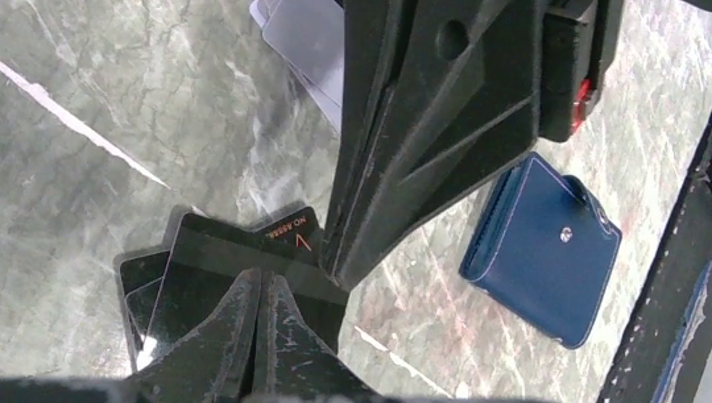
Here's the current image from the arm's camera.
<question>From this vantage point, how far off is the spot at <554, 273>? In inches, please. No need to be exact.</question>
<answer>13</answer>
<question>From this vantage point, how far off is the spot at <183, 314>? In inches, please. No need to be exact.</question>
<answer>8</answer>
<question>From this vantage point, how far off is the spot at <280, 125>? In inches, please. No need to be exact.</question>
<answer>9</answer>
<question>From this vantage point, how far off is the spot at <259, 262>? In inches, please. No need to be exact.</question>
<answer>9</answer>
